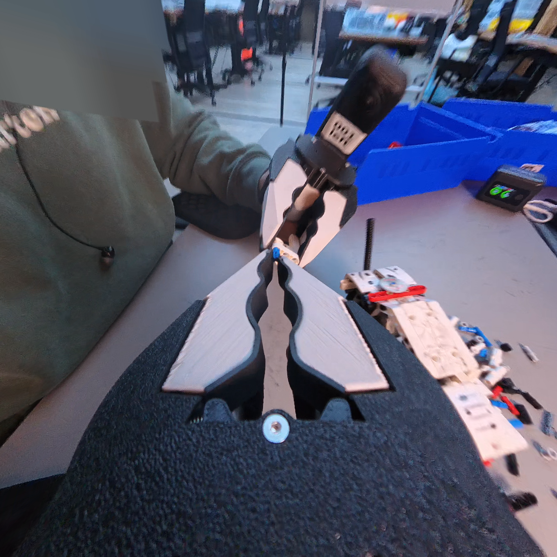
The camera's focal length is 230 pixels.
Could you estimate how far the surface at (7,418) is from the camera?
The depth is 20.4 centimetres.
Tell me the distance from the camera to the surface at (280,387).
I'd say 22.8 centimetres.
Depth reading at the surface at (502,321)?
About 28.4 centimetres from the camera.
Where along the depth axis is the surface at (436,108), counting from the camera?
Depth: 51.2 centimetres.
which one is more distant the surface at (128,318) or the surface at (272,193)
My answer is the surface at (128,318).
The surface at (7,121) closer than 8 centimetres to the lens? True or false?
False
